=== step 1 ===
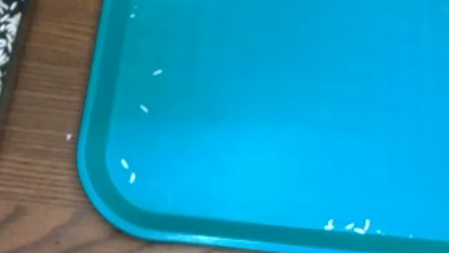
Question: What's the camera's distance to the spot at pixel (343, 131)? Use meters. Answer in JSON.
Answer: {"result_m": 0.326}

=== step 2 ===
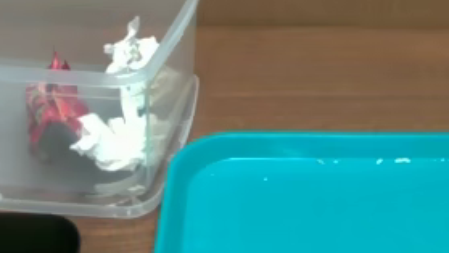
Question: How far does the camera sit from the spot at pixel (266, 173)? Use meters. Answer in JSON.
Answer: {"result_m": 0.379}

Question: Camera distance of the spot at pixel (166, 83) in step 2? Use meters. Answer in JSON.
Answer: {"result_m": 0.352}

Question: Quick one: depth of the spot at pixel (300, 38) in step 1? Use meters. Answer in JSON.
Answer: {"result_m": 0.338}

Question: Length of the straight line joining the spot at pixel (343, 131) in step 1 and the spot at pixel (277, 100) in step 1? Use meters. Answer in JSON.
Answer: {"result_m": 0.046}

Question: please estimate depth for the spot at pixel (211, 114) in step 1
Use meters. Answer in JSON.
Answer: {"result_m": 0.314}

